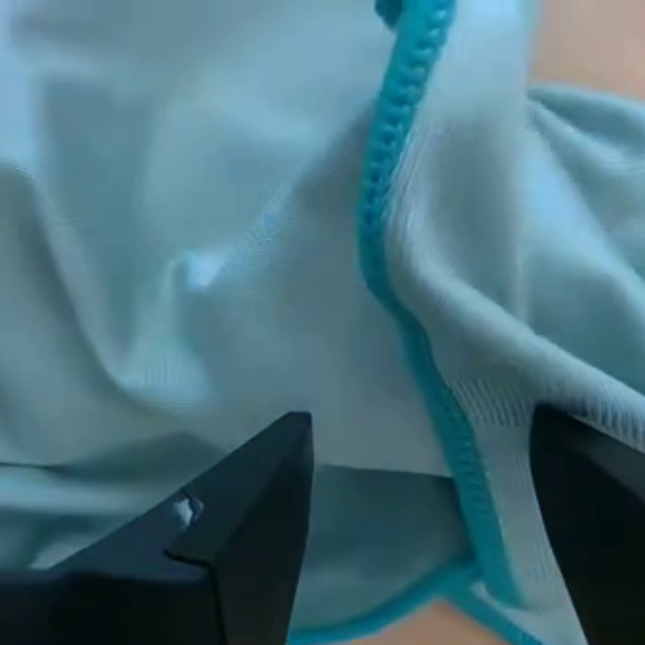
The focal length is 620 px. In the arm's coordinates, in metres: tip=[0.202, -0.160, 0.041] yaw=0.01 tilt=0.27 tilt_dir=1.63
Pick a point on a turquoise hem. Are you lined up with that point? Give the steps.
Turquoise hem: at (411, 303)
Going straight down, the gripper lands at: (438, 447)
Error right in the picture ~ -0.006 m
Error up in the picture ~ 0.025 m
Picture right, in the arm's axes = (cos(yaw), sin(yaw)) = (cos(0.01), sin(0.01)) = (1.000, 0.010)
Picture up, in the arm's axes = (-sin(yaw), cos(yaw)) = (-0.010, 1.000)
Move = error right * picture right + error up * picture up = -0.006 * (1.000, 0.010) + 0.025 * (-0.010, 1.000) = (-0.006, 0.025) m
Target = tip + move = (0.202, -0.160) + (-0.006, 0.025) = (0.196, -0.135) m
Distance to move = sqrt((-0.006)**2 + 0.025**2) = 0.026 m
Lined up (within 0.02 m)? 0.026 >= 0.02, so no
